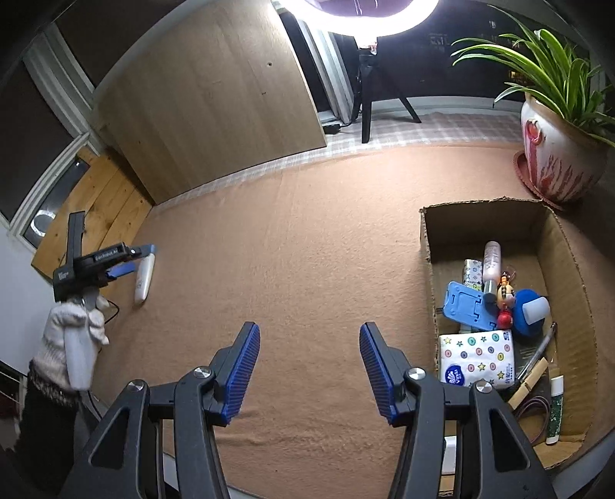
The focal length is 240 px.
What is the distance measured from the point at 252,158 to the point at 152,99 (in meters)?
0.316

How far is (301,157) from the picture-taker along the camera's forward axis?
45.2 centimetres

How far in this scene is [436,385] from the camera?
0.217ft

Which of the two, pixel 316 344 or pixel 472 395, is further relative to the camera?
pixel 316 344

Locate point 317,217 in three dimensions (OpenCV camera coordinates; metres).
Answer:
(0.013, -0.073, 0.344)

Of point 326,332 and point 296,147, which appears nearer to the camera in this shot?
point 326,332

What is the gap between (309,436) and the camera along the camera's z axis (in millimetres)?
195

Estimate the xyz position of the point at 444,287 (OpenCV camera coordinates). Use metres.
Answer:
(0.143, 0.022, 0.220)

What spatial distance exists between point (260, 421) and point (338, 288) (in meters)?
0.179

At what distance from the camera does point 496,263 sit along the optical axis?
0.185m

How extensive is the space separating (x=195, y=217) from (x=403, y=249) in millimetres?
429

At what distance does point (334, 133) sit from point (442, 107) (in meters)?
0.282

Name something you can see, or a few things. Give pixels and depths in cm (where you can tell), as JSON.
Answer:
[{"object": "tan felt-like mat", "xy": [307, 238], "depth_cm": 32.8}, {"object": "bright ring light", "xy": [399, 19]}, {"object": "dark tripod", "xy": [368, 96], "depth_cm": 34.8}, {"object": "potted spider plant", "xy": [554, 153]}, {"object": "pale wooden board", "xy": [207, 107], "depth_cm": 39.6}]

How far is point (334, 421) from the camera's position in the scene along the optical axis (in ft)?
0.644

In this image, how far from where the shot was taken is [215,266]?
0.367m

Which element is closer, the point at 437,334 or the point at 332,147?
the point at 437,334

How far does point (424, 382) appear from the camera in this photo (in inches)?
2.68

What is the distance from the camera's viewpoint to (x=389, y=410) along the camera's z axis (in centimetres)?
6.5
